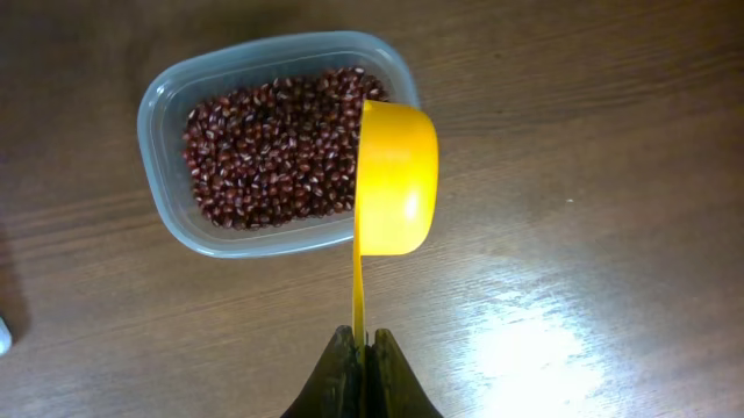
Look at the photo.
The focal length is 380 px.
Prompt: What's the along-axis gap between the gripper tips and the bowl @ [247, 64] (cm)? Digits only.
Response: 15.7

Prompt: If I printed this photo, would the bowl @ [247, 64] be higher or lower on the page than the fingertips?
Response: higher

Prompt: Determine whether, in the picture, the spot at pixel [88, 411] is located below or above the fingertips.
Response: below

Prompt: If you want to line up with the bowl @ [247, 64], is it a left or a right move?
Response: left

